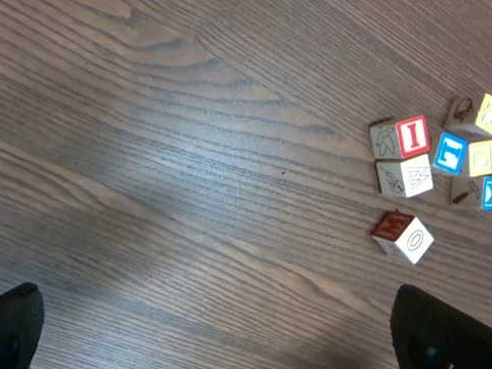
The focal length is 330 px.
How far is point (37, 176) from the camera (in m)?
0.225
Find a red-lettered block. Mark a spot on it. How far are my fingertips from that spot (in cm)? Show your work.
Where the fingertips would meet: at (209, 303), depth ≈ 9.5 cm
Red-lettered block: at (401, 235), depth ≈ 27.4 cm
Forward = object depth − fingertip depth = 27.4 − 9.5 = 17.9 cm
Right of the fingertips ≈ 15.8 cm
Down from the fingertips ≈ 0.8 cm
Distance = √(forward² + right² + down²) = √(17.9² + 15.8² + 0.8²) = 23.9 cm
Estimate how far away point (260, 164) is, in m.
0.269
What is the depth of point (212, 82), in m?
0.254
